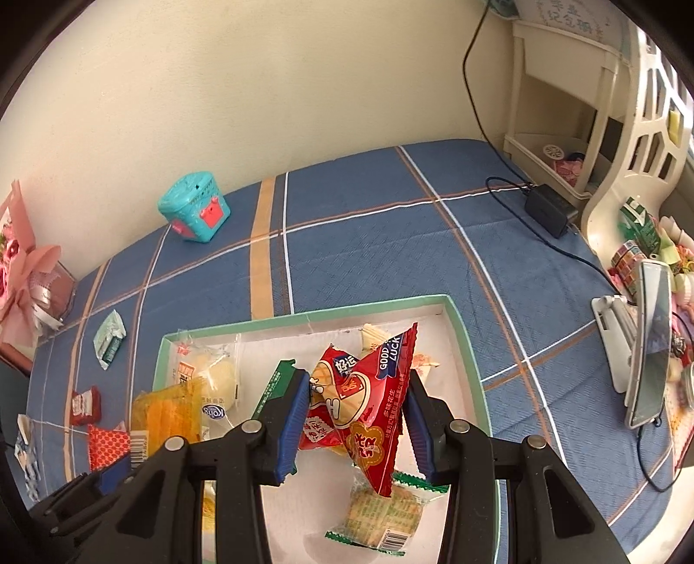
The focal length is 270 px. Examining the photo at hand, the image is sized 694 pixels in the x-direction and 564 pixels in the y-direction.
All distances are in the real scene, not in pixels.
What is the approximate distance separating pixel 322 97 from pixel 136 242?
0.449m

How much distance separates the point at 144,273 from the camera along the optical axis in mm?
338

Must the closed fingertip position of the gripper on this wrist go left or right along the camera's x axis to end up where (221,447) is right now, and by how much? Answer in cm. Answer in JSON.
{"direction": "left", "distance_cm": 3.9}

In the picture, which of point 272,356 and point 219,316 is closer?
point 272,356

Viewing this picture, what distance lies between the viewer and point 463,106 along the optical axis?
1.195ft

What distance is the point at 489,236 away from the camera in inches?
10.77

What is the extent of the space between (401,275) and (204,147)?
1.310 ft

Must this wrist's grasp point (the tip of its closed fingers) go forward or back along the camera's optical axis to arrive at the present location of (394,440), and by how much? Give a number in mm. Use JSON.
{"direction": "back", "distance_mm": 32}

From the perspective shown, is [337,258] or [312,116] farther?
[312,116]

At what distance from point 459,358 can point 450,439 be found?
14.4 centimetres

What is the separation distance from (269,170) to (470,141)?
380 mm

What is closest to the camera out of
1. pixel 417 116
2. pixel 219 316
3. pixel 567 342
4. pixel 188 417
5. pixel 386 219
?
pixel 188 417

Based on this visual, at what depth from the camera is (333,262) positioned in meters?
0.281

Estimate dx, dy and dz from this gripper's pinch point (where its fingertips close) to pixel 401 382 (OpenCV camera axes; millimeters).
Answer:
(20, -5, -23)

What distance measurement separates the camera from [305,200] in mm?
346

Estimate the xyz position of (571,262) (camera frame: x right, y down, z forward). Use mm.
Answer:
(268, -53, 241)

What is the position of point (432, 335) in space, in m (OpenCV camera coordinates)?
(0.070, 0.026, 0.226)

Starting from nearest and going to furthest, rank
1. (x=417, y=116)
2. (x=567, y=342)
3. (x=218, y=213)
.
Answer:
(x=567, y=342), (x=218, y=213), (x=417, y=116)

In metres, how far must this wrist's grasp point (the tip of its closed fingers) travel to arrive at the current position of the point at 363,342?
0.073

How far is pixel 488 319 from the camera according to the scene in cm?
22.6

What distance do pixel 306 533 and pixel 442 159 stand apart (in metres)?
0.504

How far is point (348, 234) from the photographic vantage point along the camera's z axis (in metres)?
0.298

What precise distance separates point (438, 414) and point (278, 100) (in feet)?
1.515

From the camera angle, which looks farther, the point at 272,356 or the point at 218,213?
the point at 218,213

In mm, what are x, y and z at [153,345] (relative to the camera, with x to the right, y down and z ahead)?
(-249, 50, 265)

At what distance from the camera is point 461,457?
0.203ft

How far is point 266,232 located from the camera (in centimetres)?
32.0
